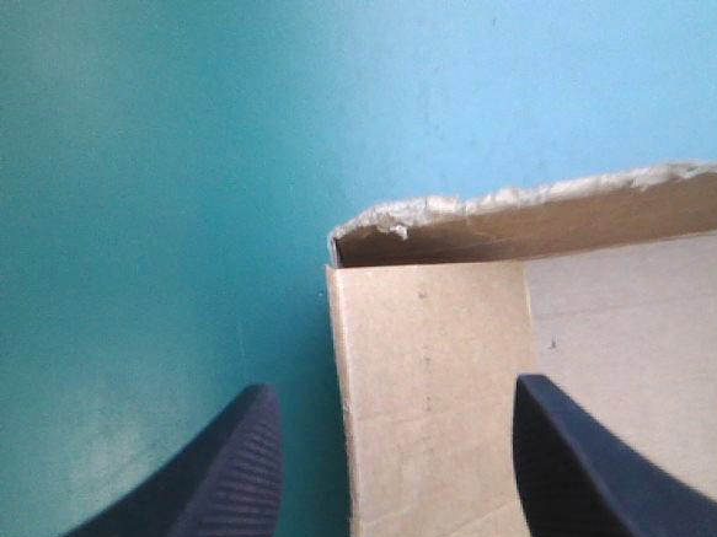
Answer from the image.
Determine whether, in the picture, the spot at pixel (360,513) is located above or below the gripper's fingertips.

below

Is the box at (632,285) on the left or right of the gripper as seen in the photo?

right

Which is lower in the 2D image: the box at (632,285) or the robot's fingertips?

the robot's fingertips

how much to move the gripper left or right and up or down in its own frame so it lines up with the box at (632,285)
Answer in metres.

right by 0.117, then down by 0.041

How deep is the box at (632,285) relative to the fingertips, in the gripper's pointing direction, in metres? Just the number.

0.169

